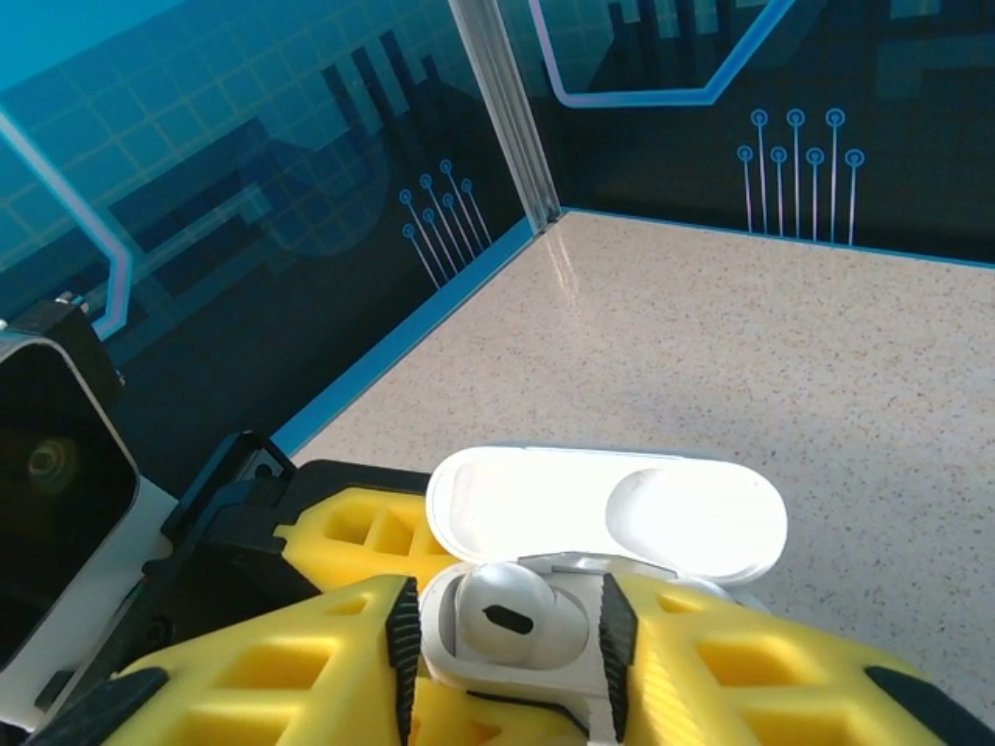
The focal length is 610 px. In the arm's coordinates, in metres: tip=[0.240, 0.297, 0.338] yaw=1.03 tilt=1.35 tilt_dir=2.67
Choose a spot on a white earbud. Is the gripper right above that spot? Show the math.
White earbud: pixel (516, 620)
Spot straight below the gripper: (515, 615)
Error right in the image: about -0.001 m
Error up in the image: about -0.001 m
Image right, in the arm's axes = (cos(yaw), sin(yaw)) = (cos(1.03), sin(1.03)) = (0.515, 0.857)
Image up, in the arm's axes = (-sin(yaw), cos(yaw)) = (-0.857, 0.515)
Move = error right * image right + error up * image up = -0.001 * (0.515, 0.857) + (-0.001) * (-0.857, 0.515) = (0.000, -0.001) m
New position = tip + move = (0.240, 0.297) + (0.000, -0.001) = (0.240, 0.296) m
Distance to move = sqrt(0.000^2 + (-0.001)^2) = 0.001 m
Lined up (within 0.02 m)? 0.001 < 0.02, so yes
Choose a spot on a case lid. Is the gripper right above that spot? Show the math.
Case lid: pixel (706, 519)
Spot straight below the gripper: (515, 615)
Error right in the image: about 0.032 m
Error up in the image: about 0.013 m
Image right, in the arm's axes = (cos(yaw), sin(yaw)) = (cos(1.03), sin(1.03)) = (0.515, 0.857)
Image up, in the arm's axes = (-sin(yaw), cos(yaw)) = (-0.857, 0.515)
Move = error right * image right + error up * image up = 0.032 * (0.515, 0.857) + 0.013 * (-0.857, 0.515) = (0.005, 0.034) m
New position = tip + move = (0.240, 0.297) + (0.005, 0.034) = (0.245, 0.331) m
Distance to move = sqrt(0.005^2 + 0.034^2) = 0.034 m
Lined up (within 0.02 m)? 0.034 >= 0.02, so no
